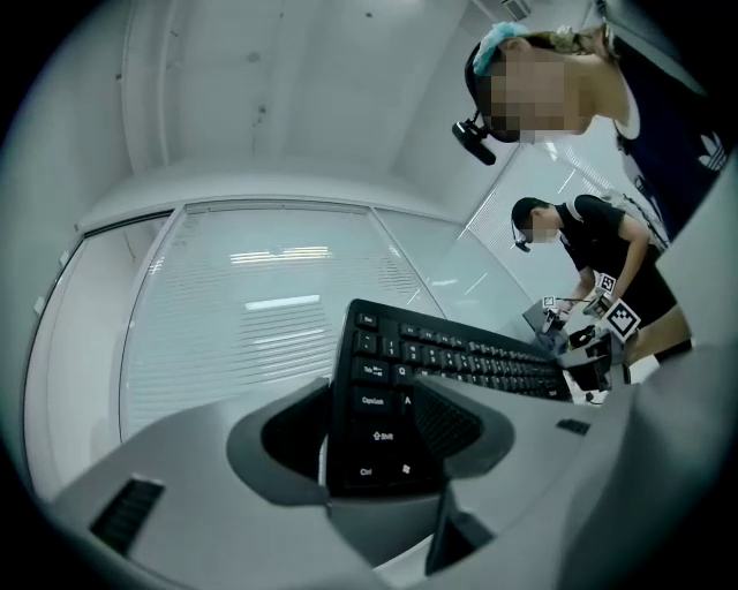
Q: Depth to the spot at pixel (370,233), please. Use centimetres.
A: Looks like 105.7 cm.
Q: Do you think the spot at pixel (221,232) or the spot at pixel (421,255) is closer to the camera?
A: The spot at pixel (221,232) sits closer.
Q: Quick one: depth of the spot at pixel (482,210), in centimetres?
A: That's 164.1 cm.
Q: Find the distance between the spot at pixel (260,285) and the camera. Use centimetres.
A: 58.4 cm, roughly.
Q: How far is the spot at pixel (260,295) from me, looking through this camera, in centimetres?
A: It's about 55.9 cm away.
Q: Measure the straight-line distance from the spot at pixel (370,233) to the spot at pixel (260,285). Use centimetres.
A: Estimated: 71.8 cm.
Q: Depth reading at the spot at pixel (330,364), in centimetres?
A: Roughly 49.9 cm.
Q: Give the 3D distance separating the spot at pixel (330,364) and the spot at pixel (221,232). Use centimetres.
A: My estimate is 81.6 cm.
